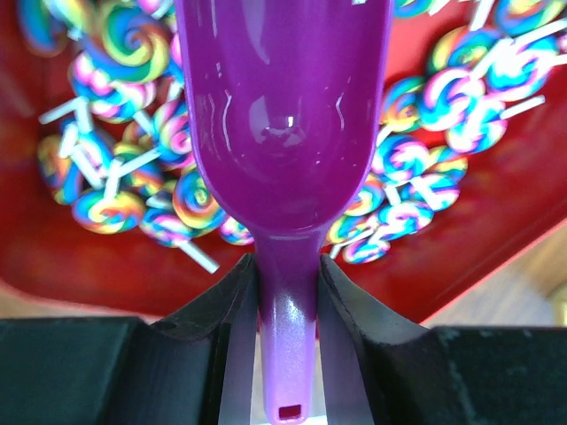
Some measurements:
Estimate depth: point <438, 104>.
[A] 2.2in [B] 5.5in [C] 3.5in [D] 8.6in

B

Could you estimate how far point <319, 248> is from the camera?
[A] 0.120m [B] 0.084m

A

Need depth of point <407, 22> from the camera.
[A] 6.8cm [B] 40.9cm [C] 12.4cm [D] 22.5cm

C

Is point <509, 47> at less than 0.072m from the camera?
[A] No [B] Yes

A

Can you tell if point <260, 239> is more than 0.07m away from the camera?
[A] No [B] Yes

B

